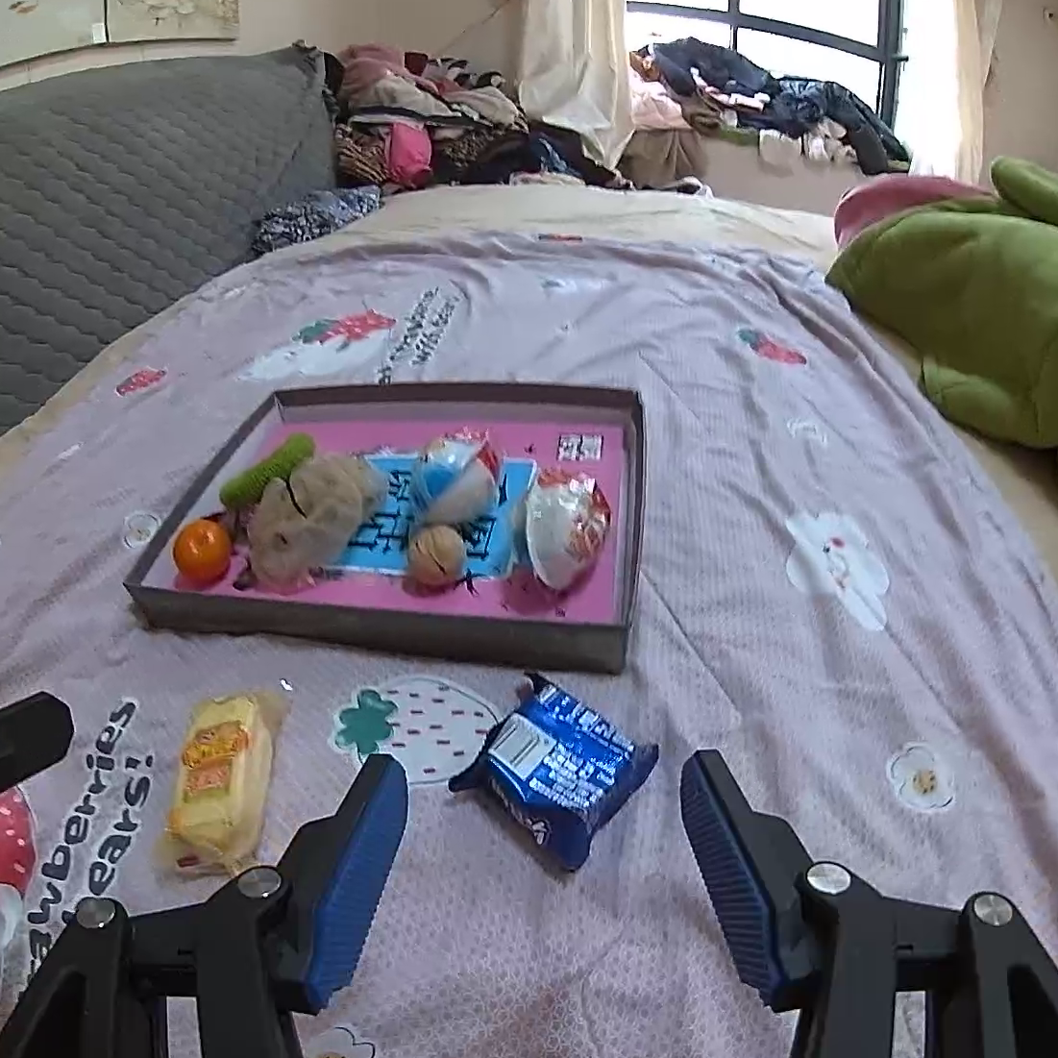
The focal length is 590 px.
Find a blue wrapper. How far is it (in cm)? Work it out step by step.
Position in the image: (555, 762)
Edge pixels: (495, 727), (616, 810)
Size in pixels = sqrt((616 - 495)^2 + (810 - 727)^2) = 147 px
Physical size ≈ 5.8 cm
Distance = focal length * physical size / size in pixels = 590 * 5.8 / 147 = 23.3 cm
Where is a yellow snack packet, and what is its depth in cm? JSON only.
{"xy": [230, 740], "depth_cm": 22.2}
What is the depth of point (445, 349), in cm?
52.6
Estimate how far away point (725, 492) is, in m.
0.374
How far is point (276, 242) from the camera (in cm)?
101.9
